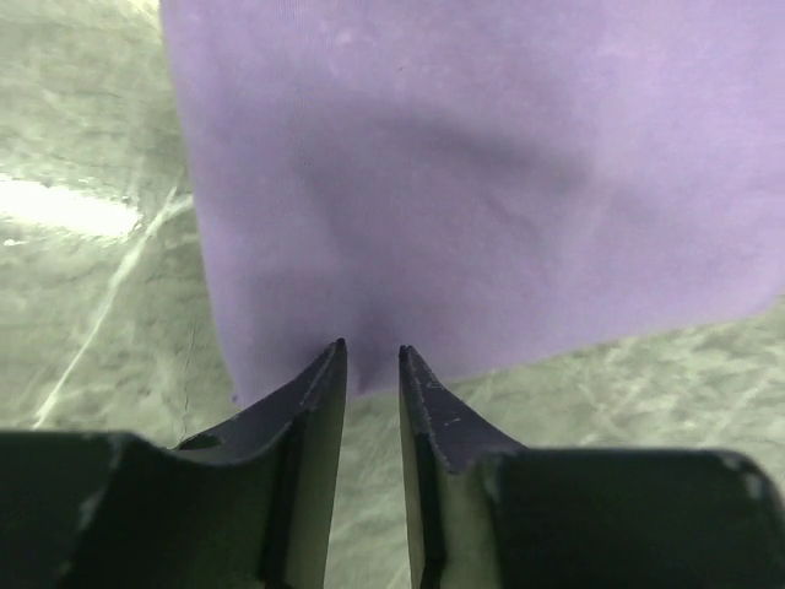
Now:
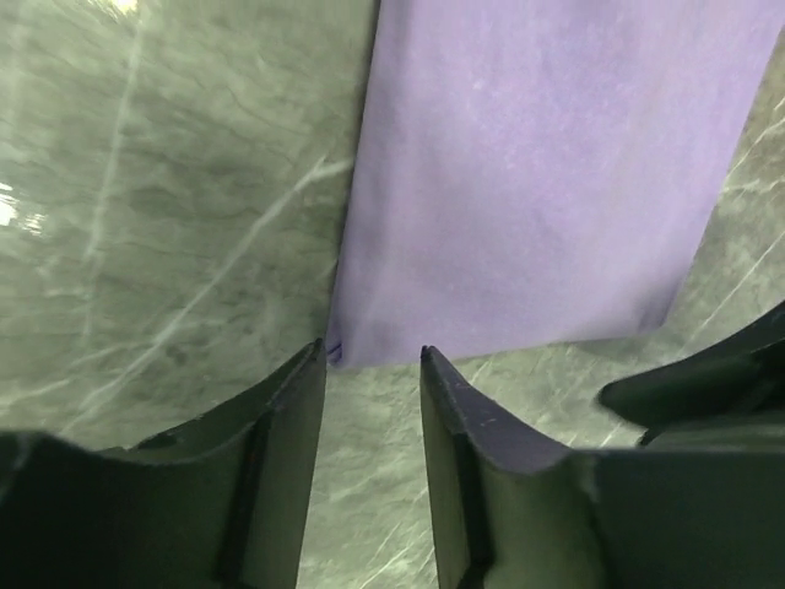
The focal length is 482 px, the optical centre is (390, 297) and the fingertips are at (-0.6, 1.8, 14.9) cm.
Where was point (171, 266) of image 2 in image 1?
[27, 339]
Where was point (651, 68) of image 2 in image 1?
out of view
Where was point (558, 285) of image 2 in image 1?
[545, 284]
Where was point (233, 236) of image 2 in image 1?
[90, 296]
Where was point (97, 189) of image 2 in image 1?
out of view
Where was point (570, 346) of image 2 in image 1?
[611, 352]
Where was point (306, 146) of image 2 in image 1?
[145, 181]
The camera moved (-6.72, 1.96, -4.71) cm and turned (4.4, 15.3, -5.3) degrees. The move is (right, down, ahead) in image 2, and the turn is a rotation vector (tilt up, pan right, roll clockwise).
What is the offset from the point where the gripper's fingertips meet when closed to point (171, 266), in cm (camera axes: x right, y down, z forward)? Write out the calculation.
Same point in image 1: (27, 339)
Lens distortion: small
With the camera's turn undone = (27, 339) rotated by (-4.4, -15.3, 5.3) degrees = (-244, 344)
Disparity in x = -244 − 171 = -415 px
Pixels from centre = -244 − 390 = -634 px
Depth = (focal length × move right − pixels from centre × move ahead) / disparity = (482 × (-6.72) − (-634) × (-4.71)) / (-415) = (-3239.04 − 2986.14) / (-415) = -6225.18 / (-415) = 15.0 cm
Right of the camera = (x − centre x) × depth / focal length = (171 − 390) × 15.0 / 482 = -6.8 cm
Down from the camera = (y − centre y) × depth / focal length = (266 − 297) × 15.0 / 482 = -1.0 cm
From the fingertips = (right, down, depth) − fingertips = (-6.8, -1.0, 15.0) − (-0.6, 1.8, 14.9) = (-6.2, -2.8, 0.1) cm
Between the fingers? no
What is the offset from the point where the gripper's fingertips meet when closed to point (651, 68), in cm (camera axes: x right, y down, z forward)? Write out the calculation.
Same point in image 1: out of view, so can't triangulate
Depth by eye ≈ 21.0 cm
Right of the camera ≈ 11.6 cm
Down from the camera ≈ -10.2 cm
From the fingertips = (right, down, depth) − fingertips = (11.6, -10.2, 21.0) − (-0.6, 1.8, 14.9) = (12.2, -12.0, 6.1) cm
Between the fingers? no
